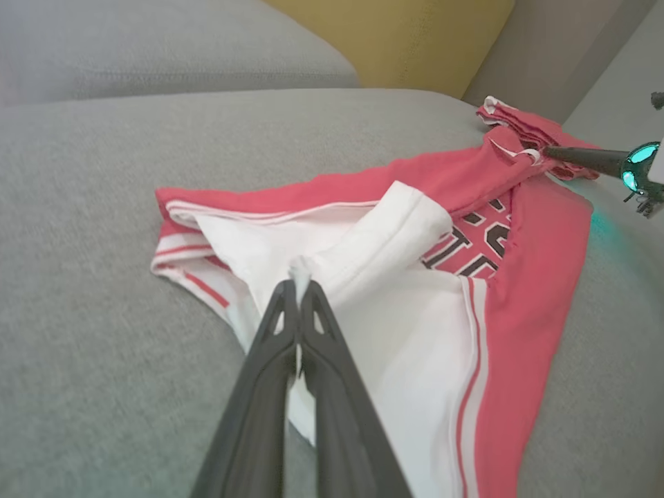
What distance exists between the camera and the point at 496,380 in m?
0.170

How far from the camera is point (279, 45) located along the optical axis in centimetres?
57.6

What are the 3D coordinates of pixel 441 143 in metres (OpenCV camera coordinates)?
(0.119, -0.116, 0.388)

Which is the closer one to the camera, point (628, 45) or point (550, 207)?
point (550, 207)

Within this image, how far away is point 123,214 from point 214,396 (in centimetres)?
11.1

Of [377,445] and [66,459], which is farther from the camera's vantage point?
[66,459]

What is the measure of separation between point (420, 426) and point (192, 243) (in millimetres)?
133

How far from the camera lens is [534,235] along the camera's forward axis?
0.290 metres

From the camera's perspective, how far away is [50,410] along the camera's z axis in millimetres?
103

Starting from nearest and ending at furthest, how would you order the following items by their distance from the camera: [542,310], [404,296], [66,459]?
1. [66,459]
2. [404,296]
3. [542,310]

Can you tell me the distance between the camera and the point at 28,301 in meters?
0.123

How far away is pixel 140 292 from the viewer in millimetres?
143

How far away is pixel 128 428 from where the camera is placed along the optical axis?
10.8cm

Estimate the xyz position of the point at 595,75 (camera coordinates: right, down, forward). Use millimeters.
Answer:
(643, -425, 880)

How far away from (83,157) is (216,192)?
0.309 feet

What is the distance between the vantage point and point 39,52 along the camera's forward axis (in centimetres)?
39.3

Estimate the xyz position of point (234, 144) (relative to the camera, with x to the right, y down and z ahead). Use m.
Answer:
(-0.074, -0.079, 0.253)

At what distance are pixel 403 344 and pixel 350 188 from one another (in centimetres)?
10.9

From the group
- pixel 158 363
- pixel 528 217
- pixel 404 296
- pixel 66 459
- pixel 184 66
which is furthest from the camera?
pixel 184 66

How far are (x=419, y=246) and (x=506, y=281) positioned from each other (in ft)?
0.287

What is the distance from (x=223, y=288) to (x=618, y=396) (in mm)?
261

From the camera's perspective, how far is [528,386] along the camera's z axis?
179mm

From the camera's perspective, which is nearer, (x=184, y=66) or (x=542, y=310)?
(x=542, y=310)
